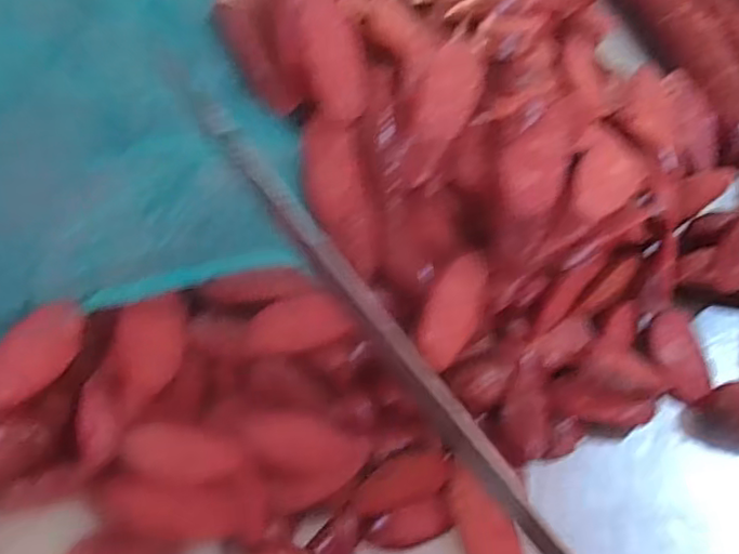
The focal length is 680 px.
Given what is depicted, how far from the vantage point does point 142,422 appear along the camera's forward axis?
1.383 feet

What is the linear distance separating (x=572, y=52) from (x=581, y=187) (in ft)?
0.527

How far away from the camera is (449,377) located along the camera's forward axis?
447 mm

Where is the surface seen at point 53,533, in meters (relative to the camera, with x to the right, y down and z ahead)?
(-0.202, 0.165, 0.419)

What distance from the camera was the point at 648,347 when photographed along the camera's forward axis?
48.4 cm

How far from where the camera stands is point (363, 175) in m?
0.438

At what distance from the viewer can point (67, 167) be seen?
1.384 ft

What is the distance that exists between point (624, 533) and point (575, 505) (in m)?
0.036

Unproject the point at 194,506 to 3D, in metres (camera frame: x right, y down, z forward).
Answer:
(-0.109, 0.144, 0.409)

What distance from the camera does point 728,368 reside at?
50.2 centimetres

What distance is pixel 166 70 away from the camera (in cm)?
44.8

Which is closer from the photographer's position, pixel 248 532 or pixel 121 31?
pixel 248 532

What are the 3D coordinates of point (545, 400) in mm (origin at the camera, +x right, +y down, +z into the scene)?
(117, 84, 445)

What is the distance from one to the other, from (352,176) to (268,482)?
0.647ft

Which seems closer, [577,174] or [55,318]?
[55,318]

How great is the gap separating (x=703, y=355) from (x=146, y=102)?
1.366 feet

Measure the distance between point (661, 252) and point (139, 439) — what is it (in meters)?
0.383

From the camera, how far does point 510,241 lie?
43.7cm

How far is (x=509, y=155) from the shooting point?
1.452 ft

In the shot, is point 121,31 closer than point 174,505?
No

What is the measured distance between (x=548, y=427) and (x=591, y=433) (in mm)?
38
